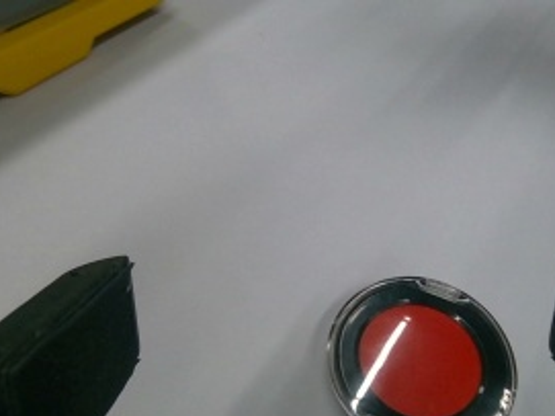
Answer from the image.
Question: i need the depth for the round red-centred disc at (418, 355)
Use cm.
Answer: Depth: 15 cm.

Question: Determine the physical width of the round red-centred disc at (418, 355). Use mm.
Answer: Around 39 mm across.

